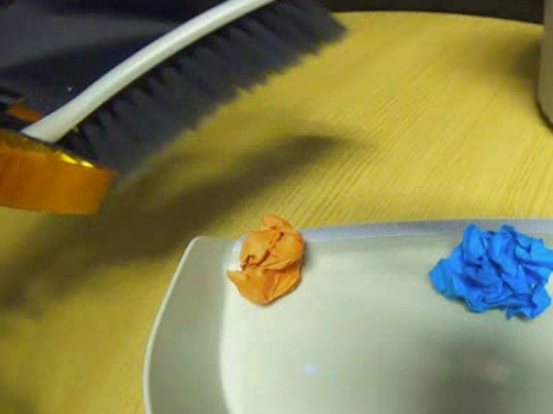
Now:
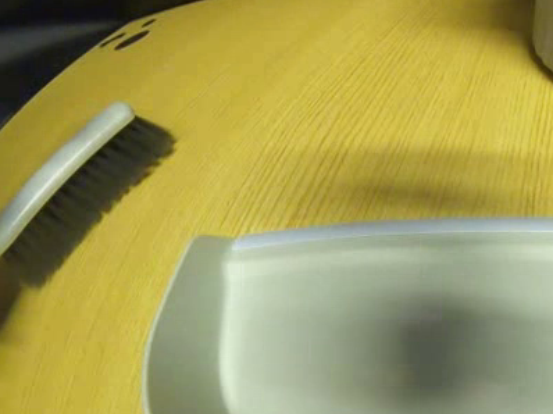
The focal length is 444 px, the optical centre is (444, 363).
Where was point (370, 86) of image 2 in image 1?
[391, 123]
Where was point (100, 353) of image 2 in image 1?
[130, 309]
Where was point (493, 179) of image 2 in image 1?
[471, 208]
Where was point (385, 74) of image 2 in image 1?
[407, 113]
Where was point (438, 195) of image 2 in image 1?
[422, 216]
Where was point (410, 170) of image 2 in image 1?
[405, 195]
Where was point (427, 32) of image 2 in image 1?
[452, 75]
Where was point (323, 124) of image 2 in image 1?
[345, 151]
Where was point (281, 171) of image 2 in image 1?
[304, 186]
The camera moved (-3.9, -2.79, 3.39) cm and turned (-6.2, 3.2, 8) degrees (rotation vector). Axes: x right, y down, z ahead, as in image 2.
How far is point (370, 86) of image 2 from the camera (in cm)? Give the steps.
Match in image 1: (391, 123)
Lens distortion: too large to triangulate
Depth by eye ≈ 23.2 cm
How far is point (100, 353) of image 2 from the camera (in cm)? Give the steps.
Match in image 1: (130, 309)
Lens distortion: too large to triangulate
Depth by eye ≈ 18.2 cm
